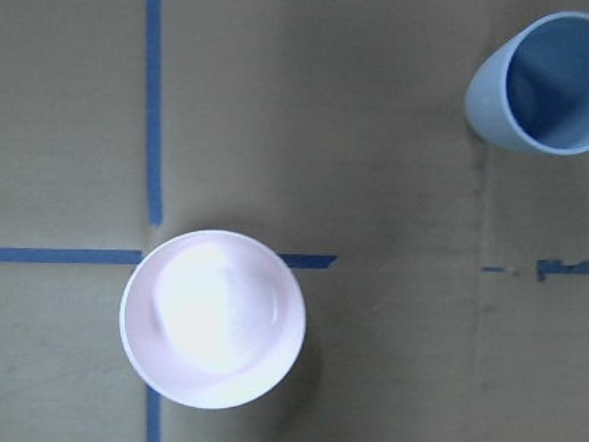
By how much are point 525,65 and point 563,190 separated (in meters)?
0.10

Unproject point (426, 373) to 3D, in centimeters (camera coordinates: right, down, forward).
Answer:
(9.8, 11.4, 49.7)

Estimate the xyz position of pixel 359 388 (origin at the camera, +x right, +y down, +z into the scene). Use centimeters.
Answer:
(4.8, 12.4, 49.6)

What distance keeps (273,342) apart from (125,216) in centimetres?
13.6

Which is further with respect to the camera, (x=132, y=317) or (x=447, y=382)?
(x=447, y=382)

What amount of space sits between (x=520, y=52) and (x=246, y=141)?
0.20 meters

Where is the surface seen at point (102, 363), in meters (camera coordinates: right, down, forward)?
(-0.138, 0.102, 0.487)

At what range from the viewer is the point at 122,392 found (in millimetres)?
489

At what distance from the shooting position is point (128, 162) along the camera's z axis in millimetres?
477

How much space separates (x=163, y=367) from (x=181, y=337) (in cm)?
2.9

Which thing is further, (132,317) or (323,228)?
(323,228)

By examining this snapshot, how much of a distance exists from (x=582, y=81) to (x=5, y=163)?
0.38m

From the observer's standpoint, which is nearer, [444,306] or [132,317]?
[132,317]

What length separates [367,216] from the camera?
1.596ft

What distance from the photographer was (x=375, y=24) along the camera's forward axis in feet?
1.56

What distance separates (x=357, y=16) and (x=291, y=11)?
0.150 ft

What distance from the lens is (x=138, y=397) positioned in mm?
490

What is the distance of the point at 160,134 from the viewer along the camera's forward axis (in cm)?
47.6

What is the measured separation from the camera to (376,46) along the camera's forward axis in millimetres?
478

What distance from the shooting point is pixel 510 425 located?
0.50 m

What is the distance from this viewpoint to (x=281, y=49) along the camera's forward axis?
47.5 cm
